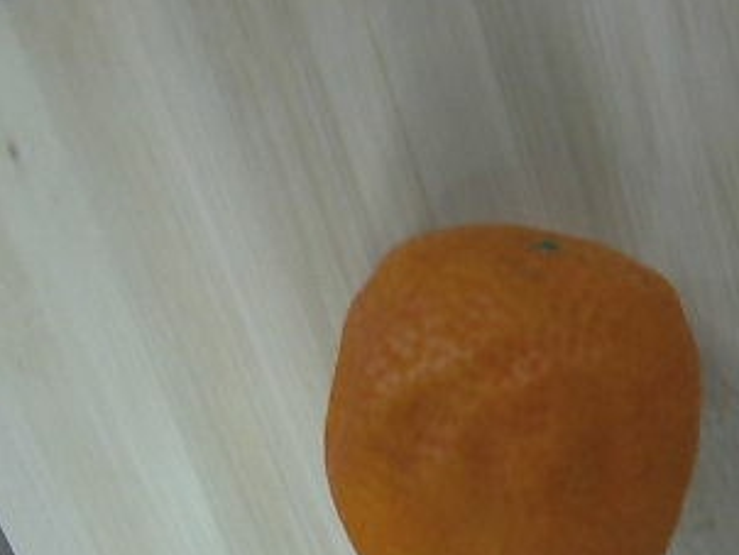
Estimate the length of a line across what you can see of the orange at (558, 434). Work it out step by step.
True span ≈ 6.7 cm
Edges: (331, 391), (694, 461)
Apparent span = √((694 − 331)² + (461 − 391)²) = 370 px
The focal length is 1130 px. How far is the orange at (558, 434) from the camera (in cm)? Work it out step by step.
Depth = focal length × true span / apparent span = 1130 × 6.7 / 370 = 20.5 cm
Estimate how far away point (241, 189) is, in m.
0.247
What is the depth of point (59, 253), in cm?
25.6
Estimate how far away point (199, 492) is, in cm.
27.2
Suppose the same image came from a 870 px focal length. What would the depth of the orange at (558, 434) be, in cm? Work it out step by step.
Depth = focal length × true span / apparent span = 870 × 6.7 / 370 = 15.8 cm
